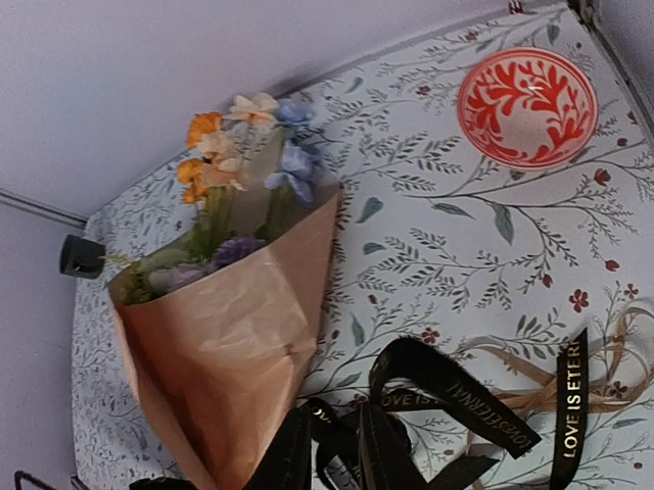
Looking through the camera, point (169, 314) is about 287 millimeters away.
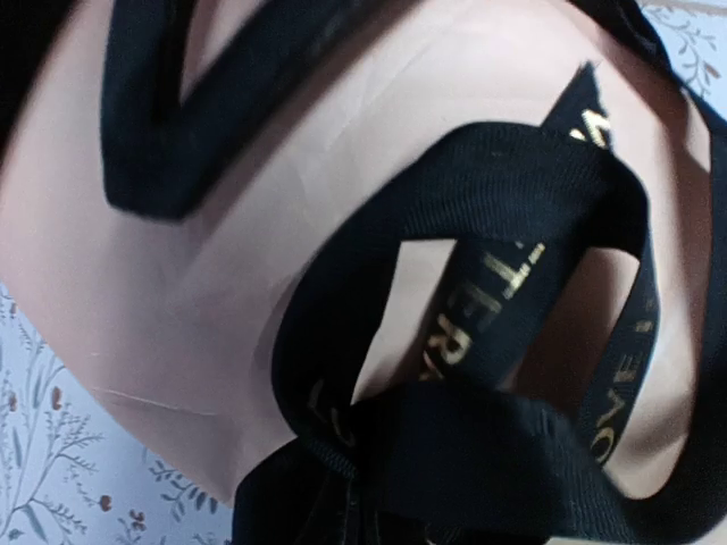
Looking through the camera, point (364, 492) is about 68 millimeters away.
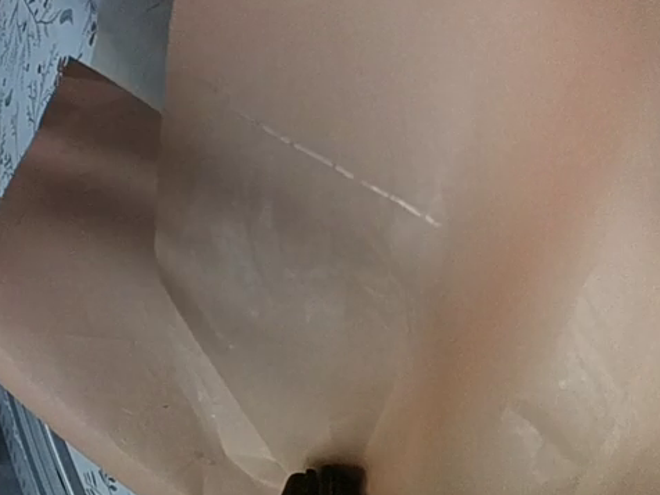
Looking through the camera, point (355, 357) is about 86 millimeters away.
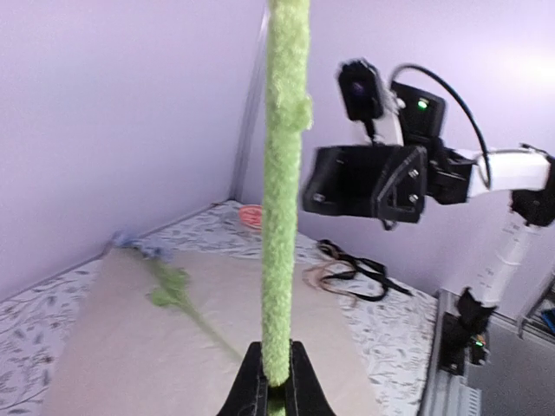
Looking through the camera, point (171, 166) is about 717 millimeters away.
